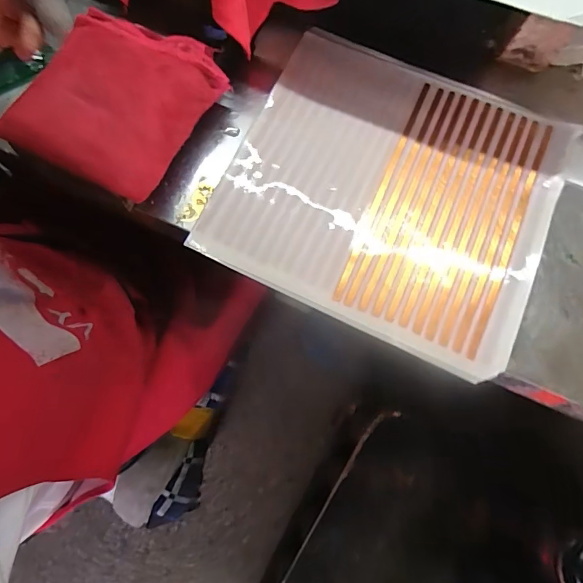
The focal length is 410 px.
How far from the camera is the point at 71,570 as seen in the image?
33.78 inches

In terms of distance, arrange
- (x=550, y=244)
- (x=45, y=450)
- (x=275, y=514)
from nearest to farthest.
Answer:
(x=45, y=450)
(x=550, y=244)
(x=275, y=514)

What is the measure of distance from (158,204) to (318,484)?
662 mm

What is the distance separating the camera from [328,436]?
32.95 inches

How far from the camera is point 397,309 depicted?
373 millimetres

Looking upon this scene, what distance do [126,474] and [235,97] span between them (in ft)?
1.639

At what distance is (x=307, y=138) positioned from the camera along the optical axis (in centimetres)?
41.0

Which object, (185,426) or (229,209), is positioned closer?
(229,209)

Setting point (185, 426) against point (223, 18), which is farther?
point (185, 426)

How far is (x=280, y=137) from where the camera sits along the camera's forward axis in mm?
411

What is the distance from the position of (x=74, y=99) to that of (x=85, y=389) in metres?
0.265

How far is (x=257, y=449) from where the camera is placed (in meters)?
0.887

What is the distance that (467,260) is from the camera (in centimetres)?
38.3

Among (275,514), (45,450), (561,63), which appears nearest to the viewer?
(45,450)

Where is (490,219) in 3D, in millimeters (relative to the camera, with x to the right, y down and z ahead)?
(189, -70, 397)

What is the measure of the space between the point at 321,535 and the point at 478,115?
1.936 feet

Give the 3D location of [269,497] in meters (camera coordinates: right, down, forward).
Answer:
(-0.049, 0.426, 0.857)

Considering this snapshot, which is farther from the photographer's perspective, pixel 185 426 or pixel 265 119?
pixel 185 426

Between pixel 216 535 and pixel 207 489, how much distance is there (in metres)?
0.091

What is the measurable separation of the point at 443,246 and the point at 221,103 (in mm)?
272

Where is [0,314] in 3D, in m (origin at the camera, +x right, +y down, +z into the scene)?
(-0.215, 0.017, 0.288)

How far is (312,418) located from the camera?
86.0cm

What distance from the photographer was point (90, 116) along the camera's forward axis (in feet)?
1.176
